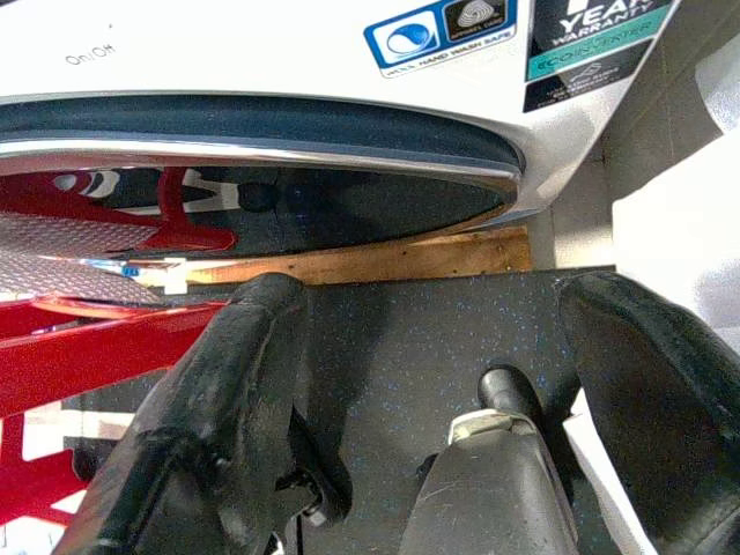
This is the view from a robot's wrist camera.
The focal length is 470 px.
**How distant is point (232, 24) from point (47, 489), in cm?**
90.1

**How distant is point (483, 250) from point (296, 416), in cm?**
37.4

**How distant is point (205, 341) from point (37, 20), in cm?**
11.8

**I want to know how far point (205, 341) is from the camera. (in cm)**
6.8

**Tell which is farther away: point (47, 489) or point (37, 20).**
point (47, 489)

